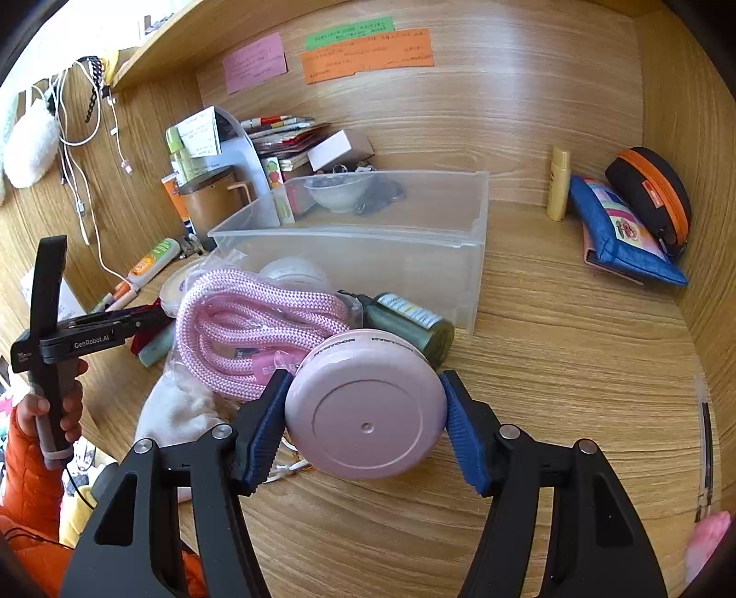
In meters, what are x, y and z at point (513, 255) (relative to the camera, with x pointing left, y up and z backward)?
(-0.160, 0.054, -0.270)

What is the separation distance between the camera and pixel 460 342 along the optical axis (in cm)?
19.8

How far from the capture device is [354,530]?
0.112 meters

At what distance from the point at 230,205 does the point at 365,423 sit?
381 millimetres

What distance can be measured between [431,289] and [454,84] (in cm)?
31.7

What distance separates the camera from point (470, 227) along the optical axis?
303 mm

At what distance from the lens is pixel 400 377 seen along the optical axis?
0.092 meters

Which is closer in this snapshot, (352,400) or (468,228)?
(352,400)

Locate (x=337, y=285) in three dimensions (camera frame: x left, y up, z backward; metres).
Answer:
(0.022, 0.016, -0.237)

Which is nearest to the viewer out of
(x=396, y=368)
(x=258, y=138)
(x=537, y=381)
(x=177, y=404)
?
(x=396, y=368)

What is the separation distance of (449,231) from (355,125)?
23.7 cm

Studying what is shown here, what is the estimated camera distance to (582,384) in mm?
147

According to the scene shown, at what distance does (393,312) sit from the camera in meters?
0.175

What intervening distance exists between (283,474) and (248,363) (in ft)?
0.234

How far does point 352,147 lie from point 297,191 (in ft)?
0.324

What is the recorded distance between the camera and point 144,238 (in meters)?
0.397

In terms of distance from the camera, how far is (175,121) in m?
0.381

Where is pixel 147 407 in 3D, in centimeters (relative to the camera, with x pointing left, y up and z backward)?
(12.7, -6.0, -12.3)

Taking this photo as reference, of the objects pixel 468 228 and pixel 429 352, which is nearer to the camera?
pixel 429 352

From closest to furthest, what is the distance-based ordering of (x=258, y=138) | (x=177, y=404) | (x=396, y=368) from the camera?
(x=396, y=368) < (x=177, y=404) < (x=258, y=138)

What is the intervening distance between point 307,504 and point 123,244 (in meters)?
0.504

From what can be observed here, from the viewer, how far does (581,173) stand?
28.7 centimetres
